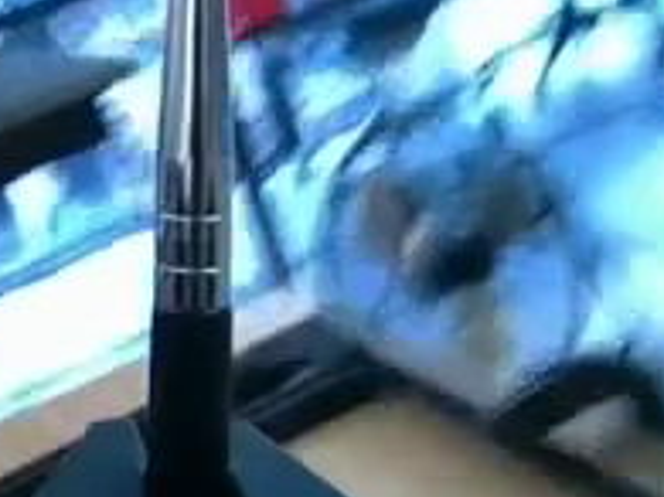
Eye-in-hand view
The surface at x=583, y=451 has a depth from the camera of 19 in.
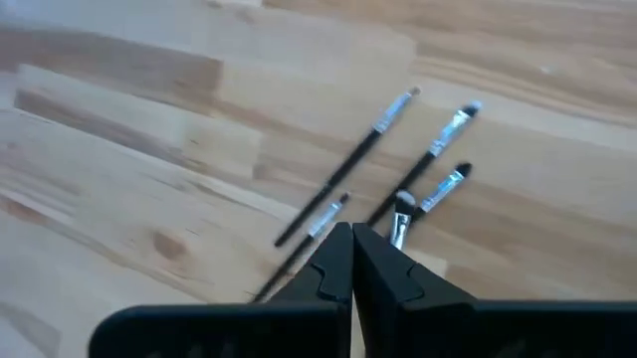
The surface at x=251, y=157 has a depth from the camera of 9 in.
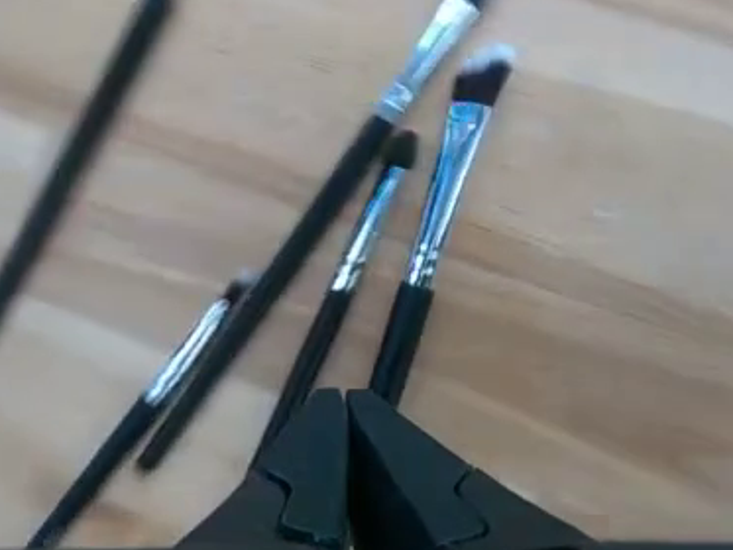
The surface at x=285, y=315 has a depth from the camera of 6 in.
